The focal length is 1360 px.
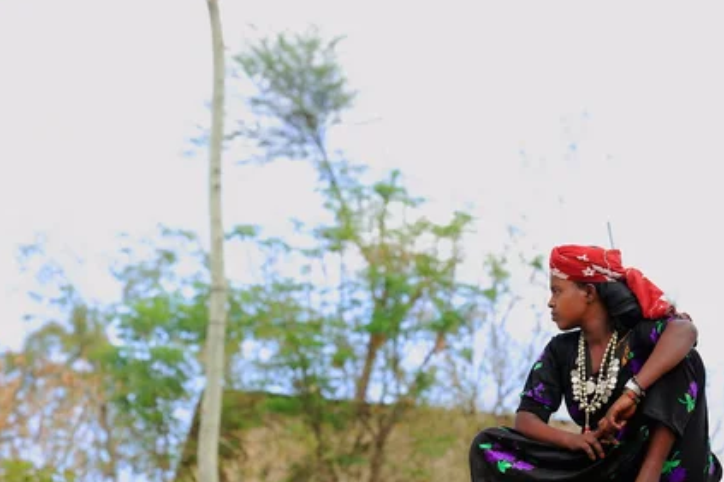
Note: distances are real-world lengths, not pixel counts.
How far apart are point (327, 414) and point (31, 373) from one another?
224 inches

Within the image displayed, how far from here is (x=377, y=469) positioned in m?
18.1

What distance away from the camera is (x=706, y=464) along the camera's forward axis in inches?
198

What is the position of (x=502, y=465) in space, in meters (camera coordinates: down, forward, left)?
(0.84, 5.04, -0.52)

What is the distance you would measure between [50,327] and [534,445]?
20.3 metres

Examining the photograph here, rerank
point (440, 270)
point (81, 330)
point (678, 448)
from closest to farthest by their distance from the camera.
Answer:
point (678, 448) < point (440, 270) < point (81, 330)

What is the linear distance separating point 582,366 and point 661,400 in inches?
16.8

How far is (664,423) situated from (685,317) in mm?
436

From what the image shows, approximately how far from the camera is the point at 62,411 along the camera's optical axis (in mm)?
20984

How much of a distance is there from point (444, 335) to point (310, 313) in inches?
84.4

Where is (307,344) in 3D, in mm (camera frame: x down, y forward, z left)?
(1412, 18615, 746)

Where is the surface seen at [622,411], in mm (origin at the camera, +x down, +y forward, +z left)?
(598, 4750, -913)

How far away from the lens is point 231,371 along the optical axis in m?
19.2

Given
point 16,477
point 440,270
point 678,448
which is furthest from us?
point 440,270

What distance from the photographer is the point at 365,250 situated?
61.8 ft

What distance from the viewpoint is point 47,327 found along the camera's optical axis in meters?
24.4

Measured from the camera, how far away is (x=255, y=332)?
1868 centimetres

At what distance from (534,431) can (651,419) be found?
17.8 inches

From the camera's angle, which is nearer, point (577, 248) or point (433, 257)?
point (577, 248)

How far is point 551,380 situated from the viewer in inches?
205

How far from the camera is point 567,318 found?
5127 millimetres

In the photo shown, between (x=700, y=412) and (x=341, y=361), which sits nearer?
(x=700, y=412)
